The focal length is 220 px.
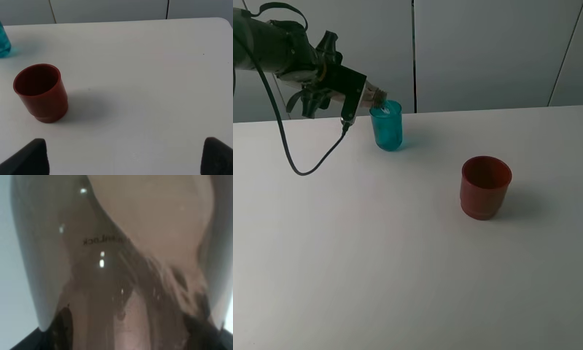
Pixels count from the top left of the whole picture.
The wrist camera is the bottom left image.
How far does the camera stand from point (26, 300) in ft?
0.95

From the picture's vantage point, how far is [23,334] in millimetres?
289

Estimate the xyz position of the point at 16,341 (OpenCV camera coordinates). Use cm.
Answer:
(-12.9, 10.3, 28.9)

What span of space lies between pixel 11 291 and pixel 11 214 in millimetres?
97

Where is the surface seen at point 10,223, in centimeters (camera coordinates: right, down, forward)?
(-13.1, -4.7, 27.8)

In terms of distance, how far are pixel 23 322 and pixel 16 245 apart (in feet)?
0.33

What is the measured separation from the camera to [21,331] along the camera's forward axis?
0.950 ft

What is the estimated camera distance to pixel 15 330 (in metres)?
0.29

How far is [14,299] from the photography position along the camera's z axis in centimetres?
28.4

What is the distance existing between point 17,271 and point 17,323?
2.61 inches

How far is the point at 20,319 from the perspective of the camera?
288mm

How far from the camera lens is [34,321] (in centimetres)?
29.4

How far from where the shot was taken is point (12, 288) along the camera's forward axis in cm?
28.2

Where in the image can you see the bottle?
(120, 284)
